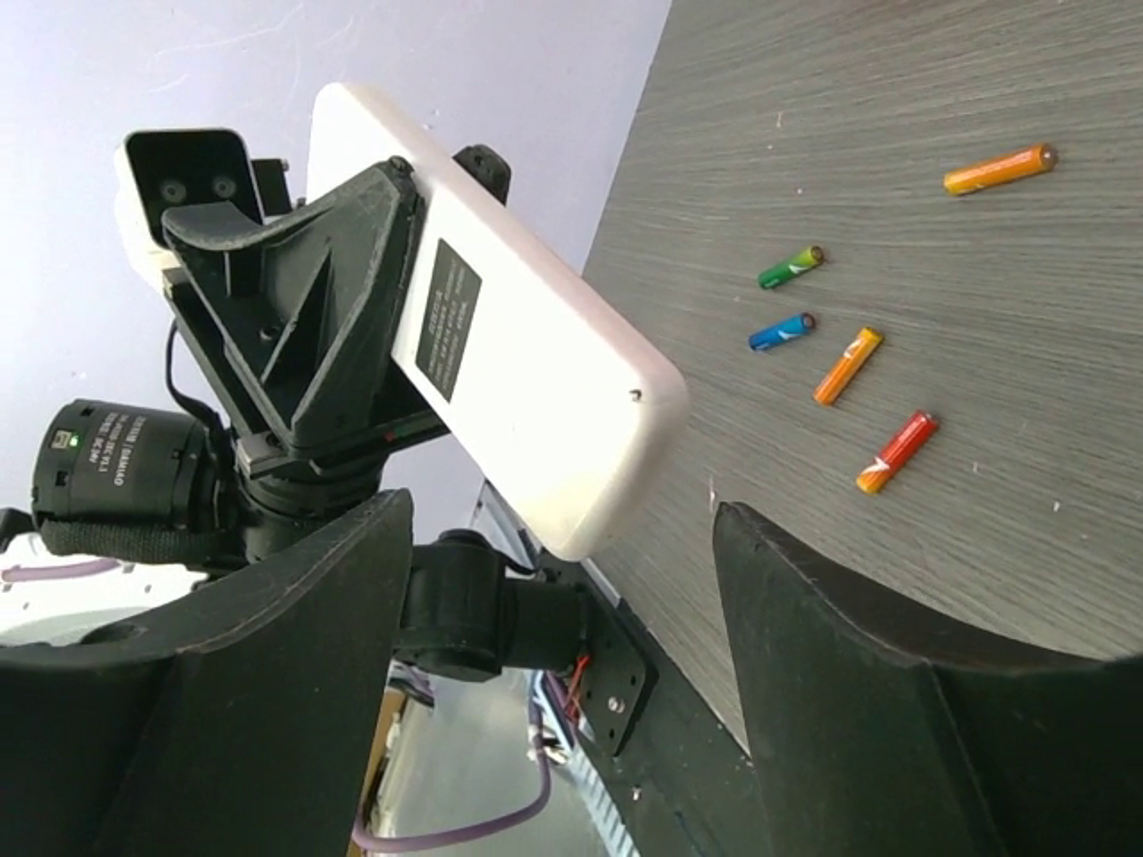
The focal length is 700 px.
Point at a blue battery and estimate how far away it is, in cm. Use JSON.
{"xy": [795, 325], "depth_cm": 37.3}
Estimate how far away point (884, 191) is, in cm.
34.9
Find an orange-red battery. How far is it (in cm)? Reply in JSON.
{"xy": [922, 424], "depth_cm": 29.2}
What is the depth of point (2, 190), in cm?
56.2
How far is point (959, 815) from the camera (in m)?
0.06
